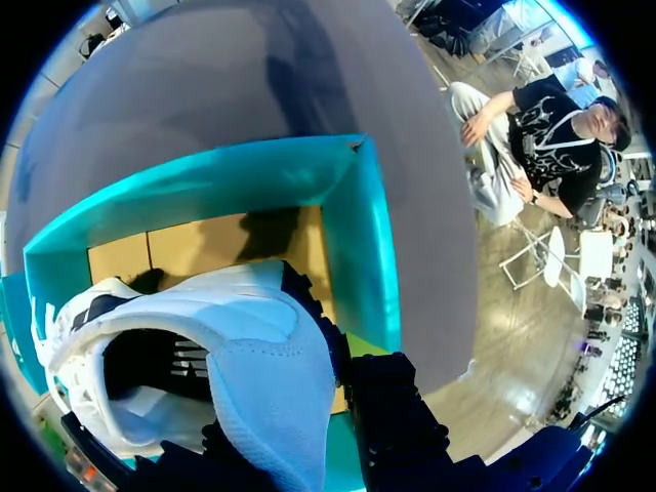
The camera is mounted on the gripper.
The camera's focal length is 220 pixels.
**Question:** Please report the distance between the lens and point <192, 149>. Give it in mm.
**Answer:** 205

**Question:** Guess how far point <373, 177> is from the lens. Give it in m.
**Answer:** 0.097

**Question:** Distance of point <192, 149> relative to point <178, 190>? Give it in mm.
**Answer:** 153

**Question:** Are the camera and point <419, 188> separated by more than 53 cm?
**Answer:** No.

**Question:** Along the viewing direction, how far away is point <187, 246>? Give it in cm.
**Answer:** 20.6

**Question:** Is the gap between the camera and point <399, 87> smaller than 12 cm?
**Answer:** No.

